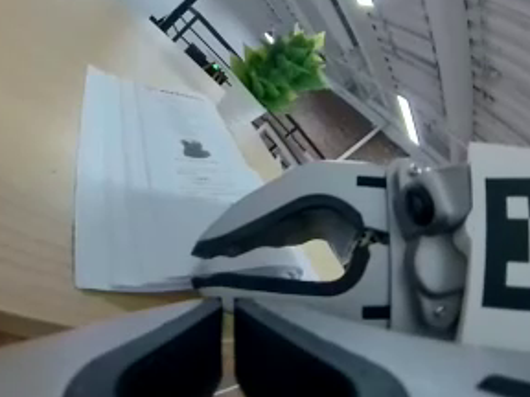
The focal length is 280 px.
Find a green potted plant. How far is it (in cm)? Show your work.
Position in the image: (284, 67)
Edges: (245, 87), (322, 57)
Size in pixels = sqrt((322 - 245)**2 + (87 - 57)**2) = 83 px
True size ~ 18.7 cm
Distance from the camera = focal length * true size / size in pixels = 280 * 18.7 / 83 = 63.1 cm
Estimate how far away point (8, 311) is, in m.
0.08
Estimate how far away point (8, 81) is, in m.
0.17
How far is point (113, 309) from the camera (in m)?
0.12
